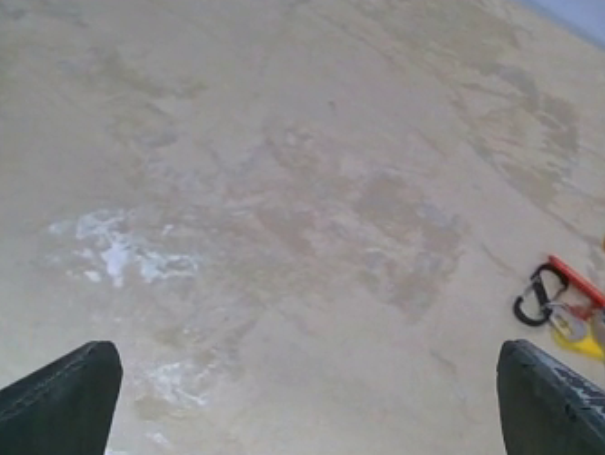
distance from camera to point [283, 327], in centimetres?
37.9cm.
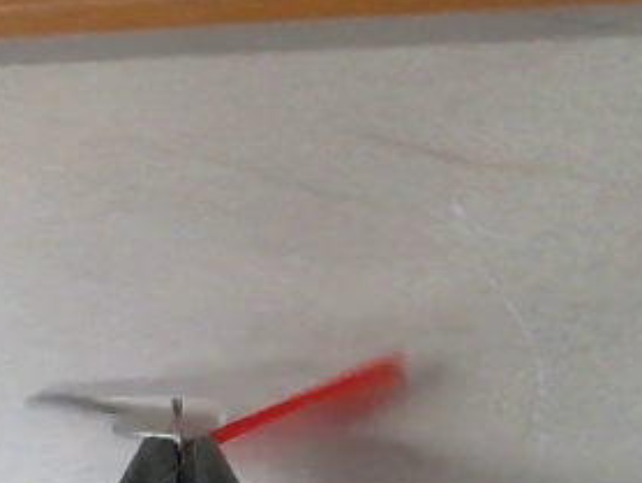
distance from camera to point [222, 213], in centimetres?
19.3cm.
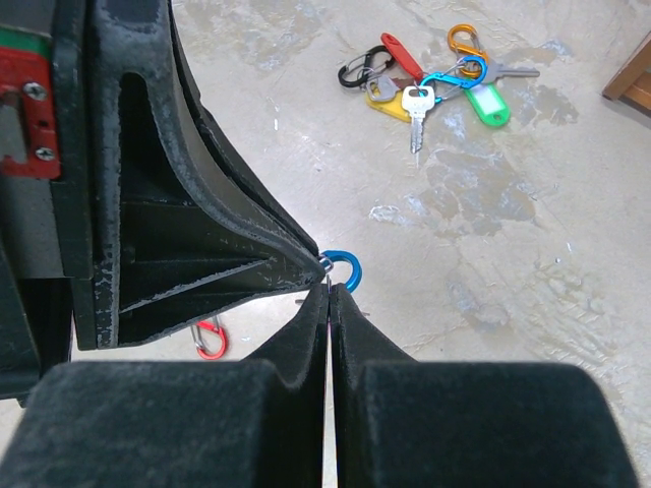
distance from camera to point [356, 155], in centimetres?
30.5cm.
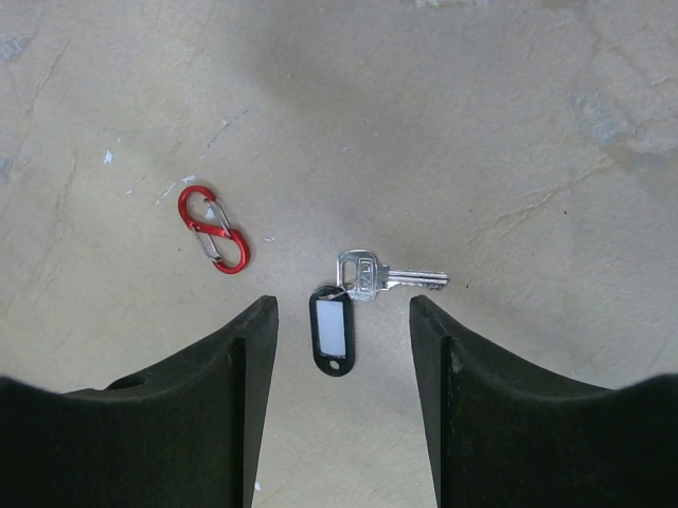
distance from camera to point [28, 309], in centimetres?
27.9cm.
